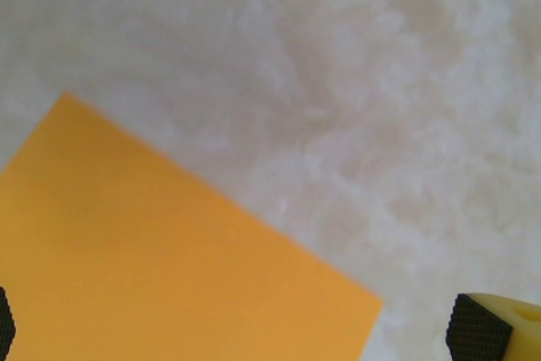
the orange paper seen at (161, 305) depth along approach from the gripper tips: 8.5 centimeters.
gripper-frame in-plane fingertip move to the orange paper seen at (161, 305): Left by 3.2 centimeters, down by 8.4 centimeters.
